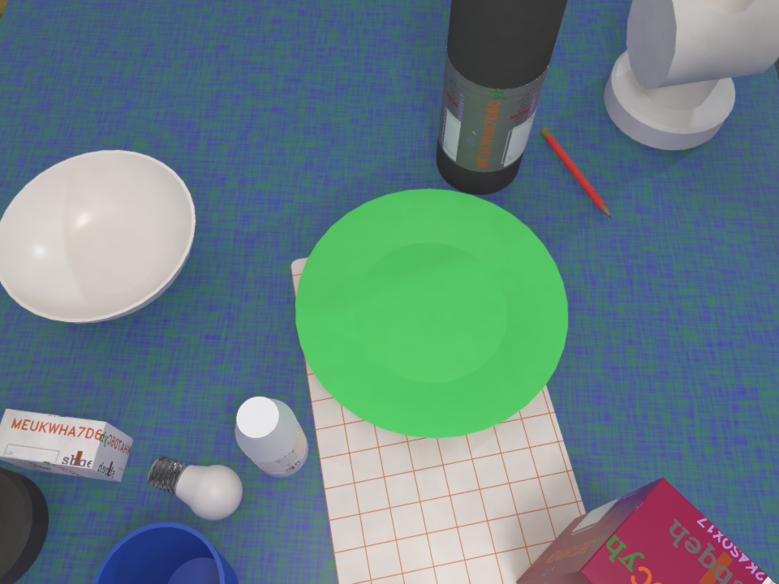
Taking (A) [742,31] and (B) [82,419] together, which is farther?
(A) [742,31]

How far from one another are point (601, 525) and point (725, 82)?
519 mm

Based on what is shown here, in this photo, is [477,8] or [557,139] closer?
[477,8]

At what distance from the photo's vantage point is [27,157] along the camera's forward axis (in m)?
0.705

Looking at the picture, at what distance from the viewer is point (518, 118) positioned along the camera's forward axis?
0.582 m

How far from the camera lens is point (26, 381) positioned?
23.61 inches

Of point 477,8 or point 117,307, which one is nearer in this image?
point 477,8

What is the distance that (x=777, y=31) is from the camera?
1.957ft

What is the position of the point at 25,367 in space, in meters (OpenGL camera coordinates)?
(-0.332, -0.068, -0.606)

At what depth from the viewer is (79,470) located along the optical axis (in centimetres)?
52.2

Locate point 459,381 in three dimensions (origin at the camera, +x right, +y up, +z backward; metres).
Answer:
(0.062, -0.080, -0.591)

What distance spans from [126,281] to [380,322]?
248mm

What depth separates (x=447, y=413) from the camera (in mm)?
570

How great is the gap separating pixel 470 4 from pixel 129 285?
0.399 meters

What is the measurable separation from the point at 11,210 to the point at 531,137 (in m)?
0.518

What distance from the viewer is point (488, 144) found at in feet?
1.994

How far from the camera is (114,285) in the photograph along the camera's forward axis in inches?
25.04
